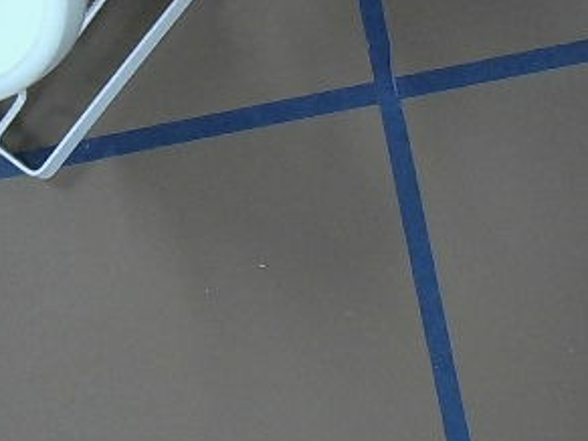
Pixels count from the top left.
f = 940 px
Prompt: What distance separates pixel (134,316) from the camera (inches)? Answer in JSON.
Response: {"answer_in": 16.1}

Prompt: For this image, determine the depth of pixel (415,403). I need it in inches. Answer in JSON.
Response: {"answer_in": 15.8}

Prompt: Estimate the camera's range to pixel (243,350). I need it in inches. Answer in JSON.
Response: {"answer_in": 16.0}

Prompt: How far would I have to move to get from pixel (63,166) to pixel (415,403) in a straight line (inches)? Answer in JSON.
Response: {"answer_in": 7.2}

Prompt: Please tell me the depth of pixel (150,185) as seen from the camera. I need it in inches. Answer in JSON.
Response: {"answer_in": 16.2}

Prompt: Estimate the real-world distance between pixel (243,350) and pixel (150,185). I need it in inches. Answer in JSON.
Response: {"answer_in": 3.2}

